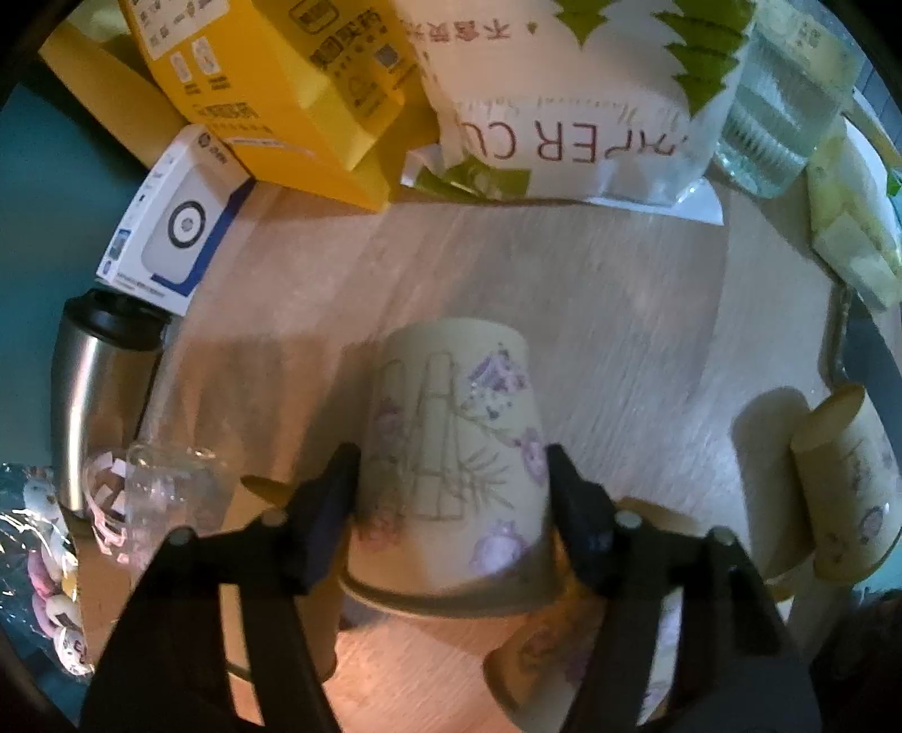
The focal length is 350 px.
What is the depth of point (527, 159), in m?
0.13
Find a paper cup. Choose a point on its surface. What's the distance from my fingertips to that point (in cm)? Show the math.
Where the fingertips would meet: pixel (448, 457), depth ≈ 13.1 cm
Paper cup: pixel (452, 525), depth ≈ 8.0 cm
Ahead = object depth - fingertip depth = 8.0 - 13.1 = -5.1 cm
Right of the fingertips ≈ 0.1 cm
Down from the fingertips ≈ 0.5 cm
Distance = √(ahead² + right² + down²) = √((-5.1)² + 0.1² + 0.5²) = 5.1 cm
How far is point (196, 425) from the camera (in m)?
0.17
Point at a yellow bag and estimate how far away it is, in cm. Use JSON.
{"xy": [311, 90], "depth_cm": 9.7}
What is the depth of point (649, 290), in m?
0.14
